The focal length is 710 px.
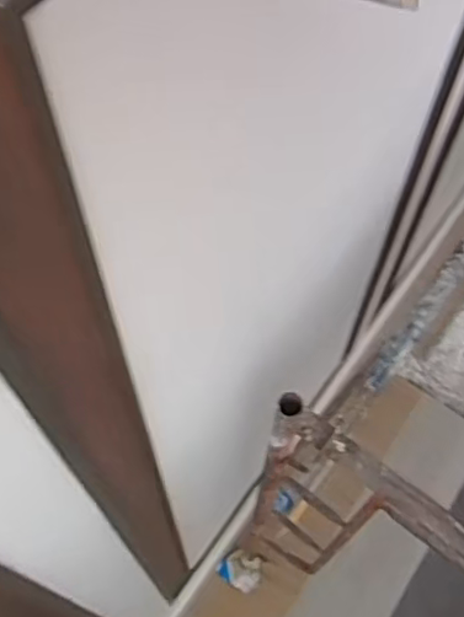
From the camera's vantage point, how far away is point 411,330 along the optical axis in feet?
3.75

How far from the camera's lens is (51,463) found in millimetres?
712

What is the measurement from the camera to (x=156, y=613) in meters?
2.20

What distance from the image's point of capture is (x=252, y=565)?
8.300 ft

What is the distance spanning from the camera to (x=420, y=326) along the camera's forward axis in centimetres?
114.3

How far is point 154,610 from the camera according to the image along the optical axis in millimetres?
2169

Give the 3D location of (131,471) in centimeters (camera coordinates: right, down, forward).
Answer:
(-12.4, 20.3, 92.8)

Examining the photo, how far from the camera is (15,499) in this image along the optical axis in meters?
0.68

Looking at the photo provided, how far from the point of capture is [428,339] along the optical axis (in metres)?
1.14

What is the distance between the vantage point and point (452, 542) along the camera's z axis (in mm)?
989
